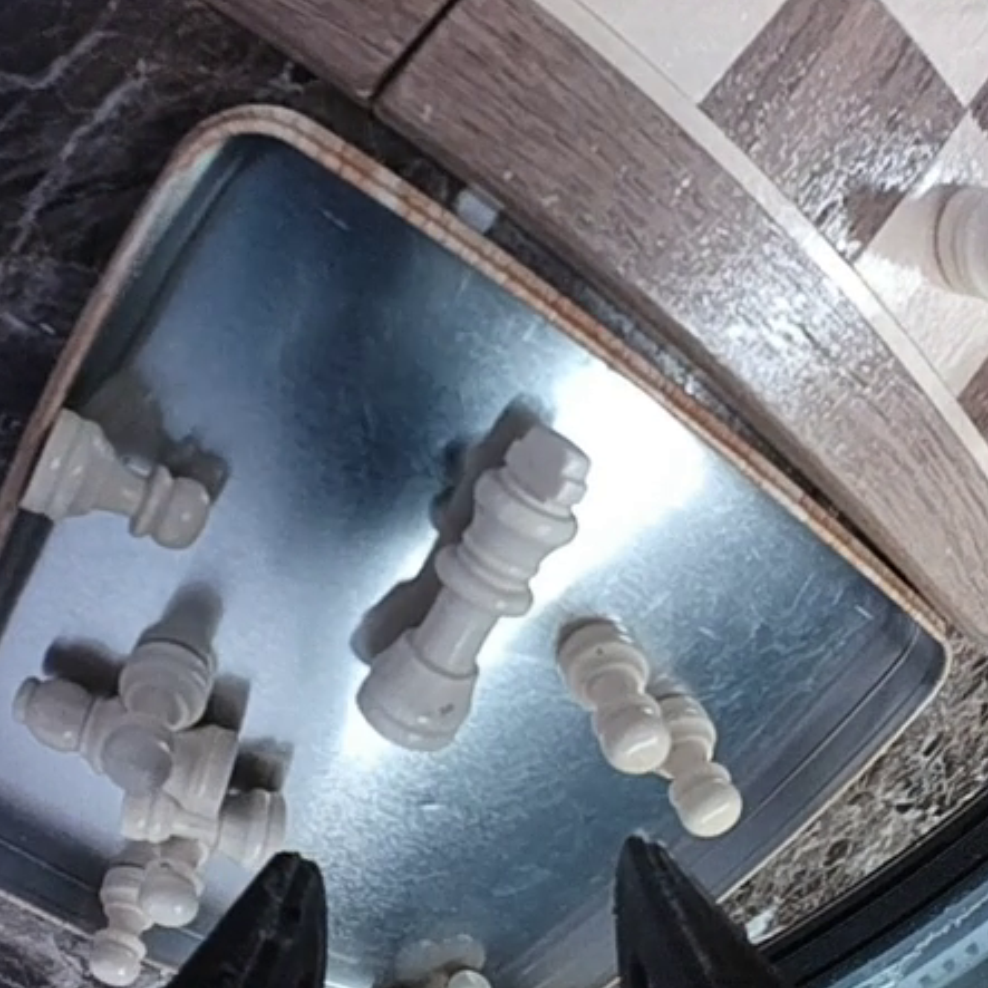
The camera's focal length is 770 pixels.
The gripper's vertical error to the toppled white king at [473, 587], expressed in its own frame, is 2.7 cm up.
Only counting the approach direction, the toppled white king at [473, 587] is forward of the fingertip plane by 3.3 cm.
